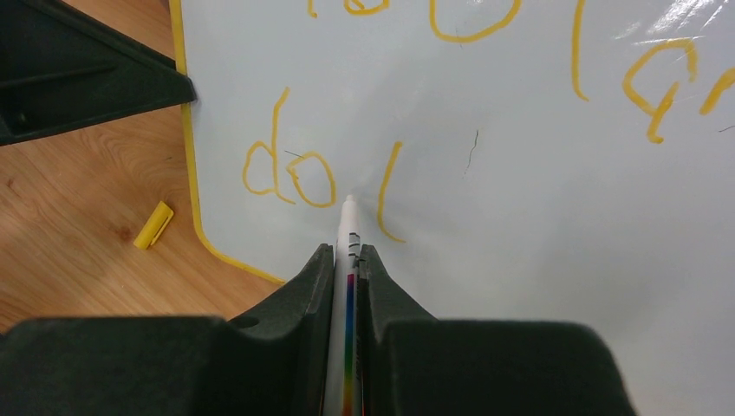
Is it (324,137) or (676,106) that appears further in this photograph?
(324,137)

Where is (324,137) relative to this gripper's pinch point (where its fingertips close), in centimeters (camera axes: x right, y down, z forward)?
(-1.4, -5.4, 4.1)

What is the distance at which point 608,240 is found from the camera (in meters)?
0.167

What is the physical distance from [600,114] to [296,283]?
13.1 cm

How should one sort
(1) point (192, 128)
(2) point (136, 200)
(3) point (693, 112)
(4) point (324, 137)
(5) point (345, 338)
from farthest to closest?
(2) point (136, 200) > (1) point (192, 128) > (4) point (324, 137) > (3) point (693, 112) > (5) point (345, 338)

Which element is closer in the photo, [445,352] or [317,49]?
[445,352]

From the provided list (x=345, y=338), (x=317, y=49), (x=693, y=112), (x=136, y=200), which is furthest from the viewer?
(x=136, y=200)

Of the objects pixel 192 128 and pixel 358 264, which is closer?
pixel 358 264

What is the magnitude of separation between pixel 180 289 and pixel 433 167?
0.765 ft

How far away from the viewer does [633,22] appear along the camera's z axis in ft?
0.413

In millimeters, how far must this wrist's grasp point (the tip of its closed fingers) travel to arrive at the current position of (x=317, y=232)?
81

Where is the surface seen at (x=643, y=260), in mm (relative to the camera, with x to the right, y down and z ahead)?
(126, 25, 166)

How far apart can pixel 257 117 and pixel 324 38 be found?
58mm

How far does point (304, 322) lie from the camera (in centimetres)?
7.5

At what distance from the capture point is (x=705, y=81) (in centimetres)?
12.8

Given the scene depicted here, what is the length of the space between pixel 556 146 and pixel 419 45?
70 mm

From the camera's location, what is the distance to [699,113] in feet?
0.434

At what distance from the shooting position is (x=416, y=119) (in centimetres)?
16.9

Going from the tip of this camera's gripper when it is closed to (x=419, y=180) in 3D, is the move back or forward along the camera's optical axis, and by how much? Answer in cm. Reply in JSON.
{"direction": "forward", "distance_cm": 3.5}

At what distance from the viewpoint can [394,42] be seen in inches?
6.09

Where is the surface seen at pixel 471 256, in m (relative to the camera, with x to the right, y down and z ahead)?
(0.057, 0.026, 0.196)

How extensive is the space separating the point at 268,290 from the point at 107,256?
0.471 ft

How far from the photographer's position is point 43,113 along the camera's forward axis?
6.78 inches

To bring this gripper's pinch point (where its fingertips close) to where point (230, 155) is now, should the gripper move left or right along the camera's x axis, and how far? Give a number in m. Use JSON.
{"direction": "left", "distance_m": 0.072}

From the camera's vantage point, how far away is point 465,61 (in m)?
0.150

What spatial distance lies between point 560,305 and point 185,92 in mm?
227

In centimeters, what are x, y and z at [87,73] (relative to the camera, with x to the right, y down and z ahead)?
(-13.1, -6.3, 17.6)
